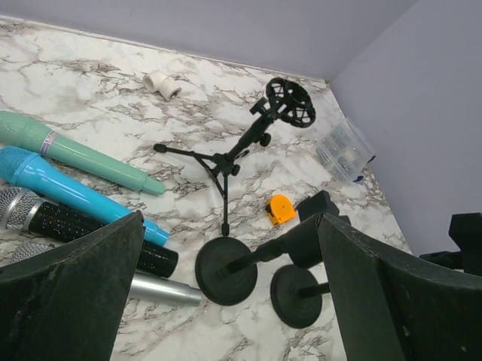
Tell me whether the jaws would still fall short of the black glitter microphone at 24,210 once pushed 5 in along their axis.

no

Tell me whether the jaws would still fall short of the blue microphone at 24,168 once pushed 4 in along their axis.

yes

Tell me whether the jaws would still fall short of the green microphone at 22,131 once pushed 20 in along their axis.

no

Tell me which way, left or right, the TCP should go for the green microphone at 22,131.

Should be left.

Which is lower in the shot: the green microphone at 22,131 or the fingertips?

In the shot, the fingertips appear lower than the green microphone at 22,131.

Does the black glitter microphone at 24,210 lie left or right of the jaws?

It's left for the black glitter microphone at 24,210.

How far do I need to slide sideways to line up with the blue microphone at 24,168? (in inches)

Something like 10.2 in left.

